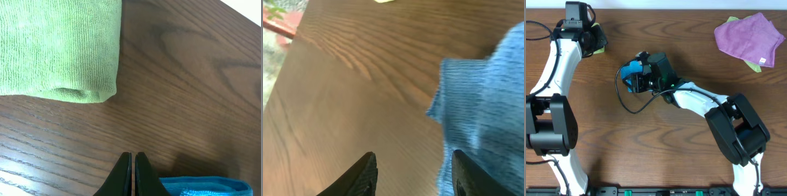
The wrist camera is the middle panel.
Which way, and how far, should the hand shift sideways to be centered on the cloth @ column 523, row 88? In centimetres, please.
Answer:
6.0 cm right, roughly.
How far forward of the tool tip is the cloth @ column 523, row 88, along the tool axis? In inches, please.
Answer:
0.7 in forward.
